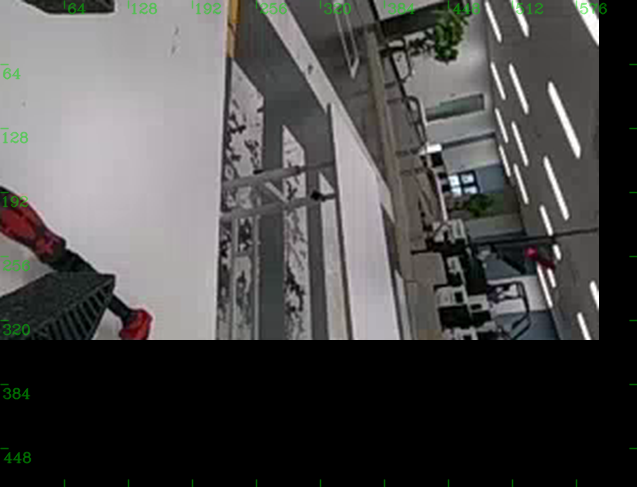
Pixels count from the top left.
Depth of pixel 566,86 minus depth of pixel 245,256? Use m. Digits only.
4.09
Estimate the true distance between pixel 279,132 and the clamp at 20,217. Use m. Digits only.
2.85
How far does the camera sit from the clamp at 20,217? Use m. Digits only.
0.32
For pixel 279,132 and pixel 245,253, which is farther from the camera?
pixel 279,132
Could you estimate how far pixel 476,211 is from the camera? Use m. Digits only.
12.63
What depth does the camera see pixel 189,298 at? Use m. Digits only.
0.55
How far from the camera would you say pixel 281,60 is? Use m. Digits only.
3.57
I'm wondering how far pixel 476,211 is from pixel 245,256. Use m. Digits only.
11.49
